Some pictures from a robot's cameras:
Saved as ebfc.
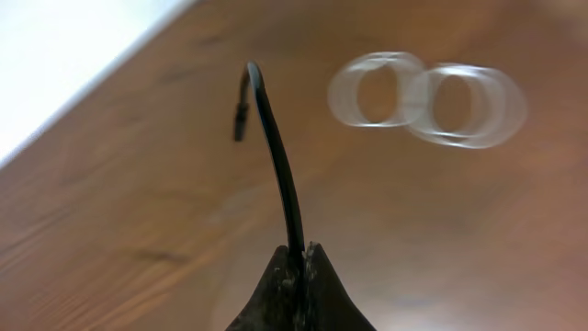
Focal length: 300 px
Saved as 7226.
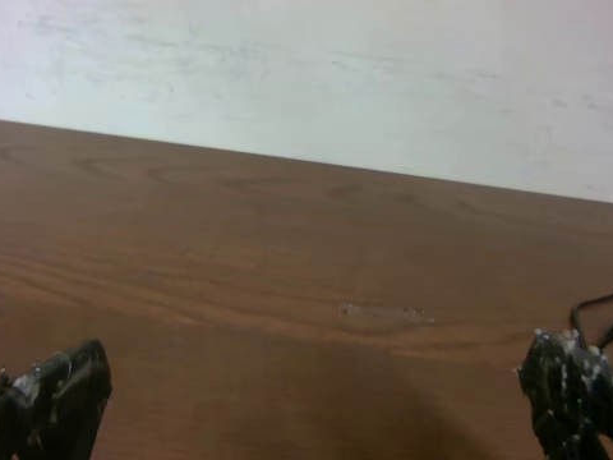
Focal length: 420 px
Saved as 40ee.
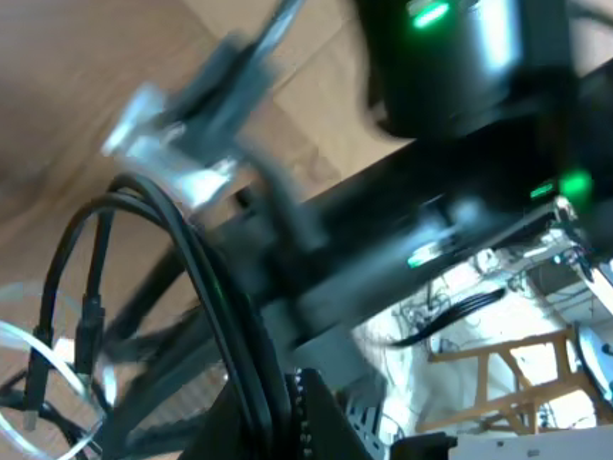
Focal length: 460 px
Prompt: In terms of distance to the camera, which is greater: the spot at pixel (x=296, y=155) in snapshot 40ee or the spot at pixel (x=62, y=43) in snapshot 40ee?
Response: The spot at pixel (x=296, y=155) in snapshot 40ee

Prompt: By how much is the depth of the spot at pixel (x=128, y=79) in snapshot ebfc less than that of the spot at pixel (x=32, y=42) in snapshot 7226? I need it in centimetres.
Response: 8.5 centimeters

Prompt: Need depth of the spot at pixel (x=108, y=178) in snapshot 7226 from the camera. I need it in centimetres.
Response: About 50.4 centimeters

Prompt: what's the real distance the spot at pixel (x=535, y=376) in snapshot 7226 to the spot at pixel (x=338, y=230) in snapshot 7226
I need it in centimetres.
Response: About 37.1 centimeters

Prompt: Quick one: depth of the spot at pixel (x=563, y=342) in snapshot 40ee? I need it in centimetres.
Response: About 201.5 centimeters

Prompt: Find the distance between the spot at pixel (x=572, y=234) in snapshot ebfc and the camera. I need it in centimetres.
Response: About 36.0 centimeters

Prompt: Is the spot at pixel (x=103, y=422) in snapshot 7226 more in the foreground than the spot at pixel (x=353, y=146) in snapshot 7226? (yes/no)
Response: Yes

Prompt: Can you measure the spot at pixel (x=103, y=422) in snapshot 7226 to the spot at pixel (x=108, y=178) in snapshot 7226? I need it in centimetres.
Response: About 33.3 centimeters

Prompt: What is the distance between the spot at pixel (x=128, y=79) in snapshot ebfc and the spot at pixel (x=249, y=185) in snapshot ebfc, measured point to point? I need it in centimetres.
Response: About 26.8 centimeters

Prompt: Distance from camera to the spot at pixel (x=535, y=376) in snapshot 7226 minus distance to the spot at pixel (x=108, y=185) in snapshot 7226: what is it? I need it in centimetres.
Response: About -39.8 centimeters

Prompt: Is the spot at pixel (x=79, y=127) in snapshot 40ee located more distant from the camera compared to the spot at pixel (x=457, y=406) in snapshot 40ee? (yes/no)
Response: No

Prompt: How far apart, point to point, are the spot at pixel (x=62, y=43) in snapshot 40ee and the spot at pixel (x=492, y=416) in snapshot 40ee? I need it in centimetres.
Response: About 222.8 centimeters

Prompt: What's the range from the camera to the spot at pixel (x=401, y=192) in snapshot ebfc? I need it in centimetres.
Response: About 39.6 centimeters

